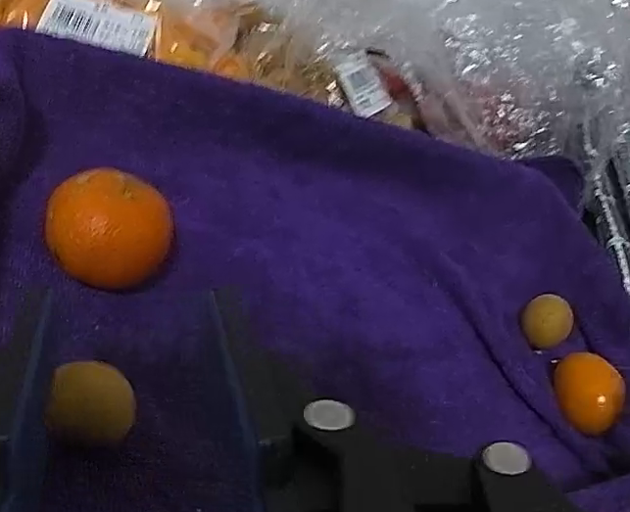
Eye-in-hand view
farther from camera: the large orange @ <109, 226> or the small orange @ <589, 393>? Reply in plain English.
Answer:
From the camera's viewpoint, the farther of the large orange @ <109, 226> and the small orange @ <589, 393> is the small orange.
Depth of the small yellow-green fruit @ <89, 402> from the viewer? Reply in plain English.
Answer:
The small yellow-green fruit @ <89, 402> has a depth from the camera of 14.0 cm.
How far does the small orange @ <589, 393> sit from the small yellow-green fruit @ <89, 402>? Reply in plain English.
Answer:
The straight-line distance between the small yellow-green fruit @ <89, 402> and the small orange @ <589, 393> is 21.0 cm.
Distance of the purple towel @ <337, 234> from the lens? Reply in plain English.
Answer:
Looking through the camera, the purple towel @ <337, 234> is about 27.7 cm away.
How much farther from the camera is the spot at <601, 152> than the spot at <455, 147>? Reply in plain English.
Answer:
How much farther the spot at <601, 152> is than the spot at <455, 147> from the camera: 7.3 cm.
